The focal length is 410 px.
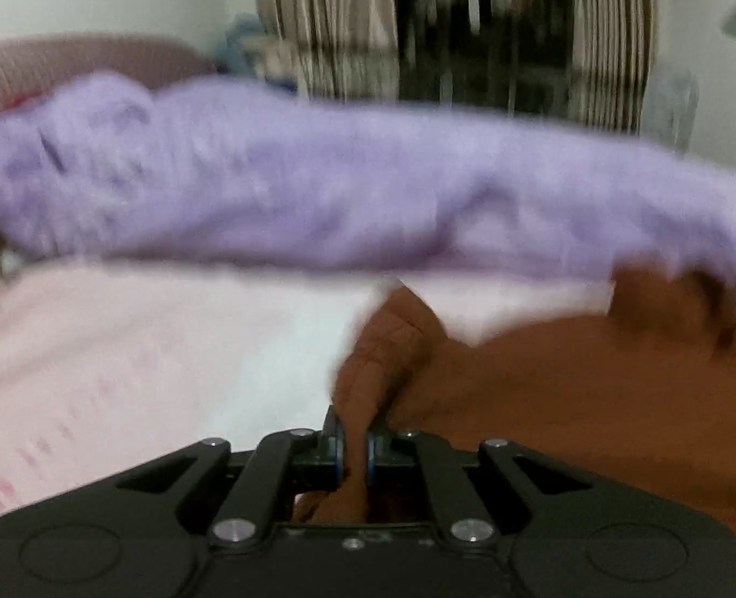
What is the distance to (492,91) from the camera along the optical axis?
2756mm

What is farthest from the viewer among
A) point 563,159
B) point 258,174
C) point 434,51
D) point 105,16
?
point 434,51

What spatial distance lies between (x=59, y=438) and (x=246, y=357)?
0.136 m

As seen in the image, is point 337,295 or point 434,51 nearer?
point 337,295

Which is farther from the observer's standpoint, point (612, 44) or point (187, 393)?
point (612, 44)

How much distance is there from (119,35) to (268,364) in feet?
5.243

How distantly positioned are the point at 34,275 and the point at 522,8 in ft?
9.950

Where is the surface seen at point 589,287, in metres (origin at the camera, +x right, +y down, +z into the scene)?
(0.201, -0.013, 0.329)

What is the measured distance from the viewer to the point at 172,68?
52.96 inches

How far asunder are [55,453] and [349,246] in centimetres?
27.0

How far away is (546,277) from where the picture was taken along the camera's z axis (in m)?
0.339

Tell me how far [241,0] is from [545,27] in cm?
205.6

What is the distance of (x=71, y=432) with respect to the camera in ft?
0.607

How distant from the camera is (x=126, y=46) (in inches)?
43.29

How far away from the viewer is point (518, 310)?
0.302 meters

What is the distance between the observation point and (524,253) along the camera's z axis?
0.345 meters

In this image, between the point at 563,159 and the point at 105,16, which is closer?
the point at 563,159

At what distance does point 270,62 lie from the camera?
187.6cm

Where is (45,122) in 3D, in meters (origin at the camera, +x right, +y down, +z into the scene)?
(-0.563, -0.322, 0.494)

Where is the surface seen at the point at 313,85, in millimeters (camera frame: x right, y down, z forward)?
(-278, -1122, 1906)

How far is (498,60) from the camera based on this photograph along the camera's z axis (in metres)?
2.500

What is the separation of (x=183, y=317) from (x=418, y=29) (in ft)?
9.430

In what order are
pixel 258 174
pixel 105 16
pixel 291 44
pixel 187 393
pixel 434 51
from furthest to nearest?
pixel 434 51 > pixel 291 44 > pixel 105 16 > pixel 258 174 > pixel 187 393
